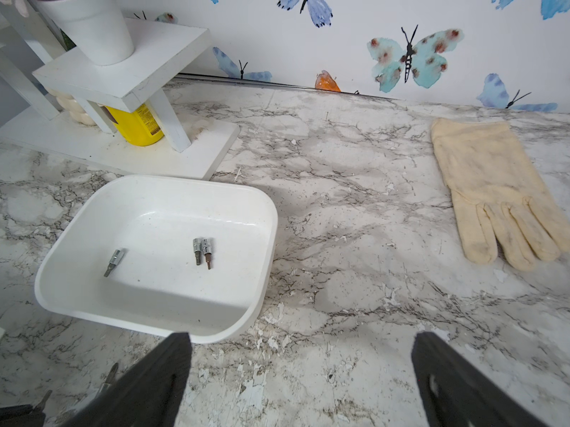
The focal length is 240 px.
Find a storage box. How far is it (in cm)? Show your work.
Location: (270, 236)
Opposite edges: (141, 332), (172, 177)
Span in pixels = sqrt((172 - 141)**2 + (332 - 177)**2) = 158 px
True span ~ 17.2 cm
Depth = focal length * true span / span in pixels = 240 * 17.2 / 158 = 26.1 cm
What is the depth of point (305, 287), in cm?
29.0
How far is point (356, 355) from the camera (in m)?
0.251
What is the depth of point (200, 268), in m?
0.309
